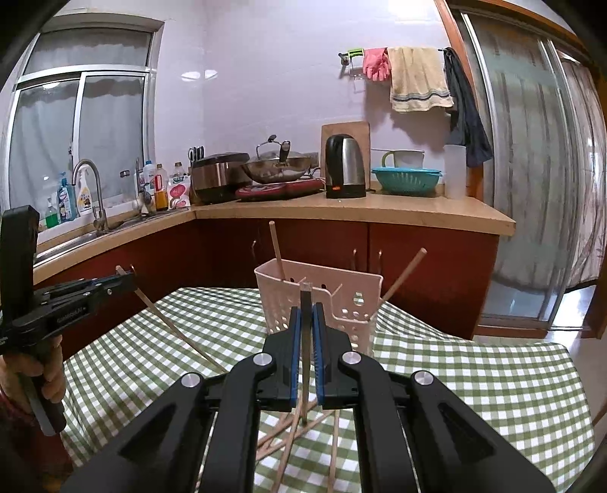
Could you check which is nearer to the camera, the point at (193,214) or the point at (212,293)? The point at (212,293) is closer to the camera.
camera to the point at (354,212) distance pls 0.598 metres.
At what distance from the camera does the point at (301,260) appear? 0.749 metres, roughly.
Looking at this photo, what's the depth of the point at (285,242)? The camera is 0.751 metres from the point at (285,242).
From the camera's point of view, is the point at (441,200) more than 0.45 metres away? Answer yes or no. yes
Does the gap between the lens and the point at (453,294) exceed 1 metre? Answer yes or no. no
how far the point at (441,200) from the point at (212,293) Somewhere around 0.797 metres.
